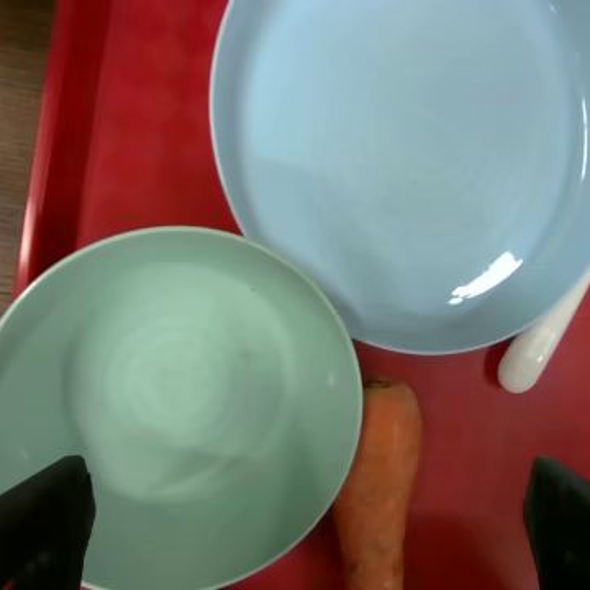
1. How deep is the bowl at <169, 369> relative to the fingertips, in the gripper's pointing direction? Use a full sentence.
The bowl at <169, 369> lies ahead of the gripper tips, along the gripper axis, by 4.0 inches.
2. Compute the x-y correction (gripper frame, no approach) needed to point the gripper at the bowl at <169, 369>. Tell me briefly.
Shift 2.2 inches left and 1.7 inches down.
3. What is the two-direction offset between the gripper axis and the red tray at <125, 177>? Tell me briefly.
Move 2.8 inches left and 1.0 inches up.
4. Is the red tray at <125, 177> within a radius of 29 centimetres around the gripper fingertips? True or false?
true
